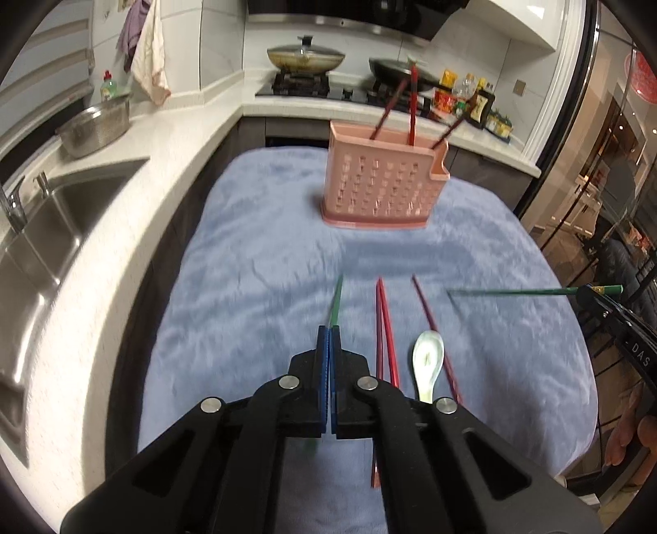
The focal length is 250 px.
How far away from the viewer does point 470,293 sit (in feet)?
1.072

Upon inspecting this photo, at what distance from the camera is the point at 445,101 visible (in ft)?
3.252

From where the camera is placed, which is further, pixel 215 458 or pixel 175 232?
pixel 175 232

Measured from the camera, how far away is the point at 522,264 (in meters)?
0.385

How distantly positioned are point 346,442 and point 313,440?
0.032 m

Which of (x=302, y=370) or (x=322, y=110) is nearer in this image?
(x=302, y=370)

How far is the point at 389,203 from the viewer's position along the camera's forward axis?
369mm

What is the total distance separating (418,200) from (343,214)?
120 millimetres

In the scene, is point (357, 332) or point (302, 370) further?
point (357, 332)

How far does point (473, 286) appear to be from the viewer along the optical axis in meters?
0.336

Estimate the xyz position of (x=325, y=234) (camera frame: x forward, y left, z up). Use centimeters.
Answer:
(37.0, 0.6, 4.8)

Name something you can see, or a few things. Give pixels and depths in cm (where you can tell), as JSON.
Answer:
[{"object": "metal bowl", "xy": [97, 127]}, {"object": "green chopstick", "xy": [336, 304], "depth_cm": 29.3}, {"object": "blue cloth", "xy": [255, 263], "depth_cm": 31.8}, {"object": "dark red chopstick", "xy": [431, 321], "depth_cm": 29.1}, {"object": "white ceramic spoon", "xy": [427, 364], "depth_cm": 25.0}, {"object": "pink perforated utensil holder", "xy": [380, 185], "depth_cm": 33.6}]

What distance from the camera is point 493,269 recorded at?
36.4cm

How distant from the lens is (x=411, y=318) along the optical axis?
292 millimetres

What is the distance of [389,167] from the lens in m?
0.314

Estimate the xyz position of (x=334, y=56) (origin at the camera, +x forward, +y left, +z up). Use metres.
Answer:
(0.719, -0.022, 0.805)

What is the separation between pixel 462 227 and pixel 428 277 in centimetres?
16.7

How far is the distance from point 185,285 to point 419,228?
37.2cm
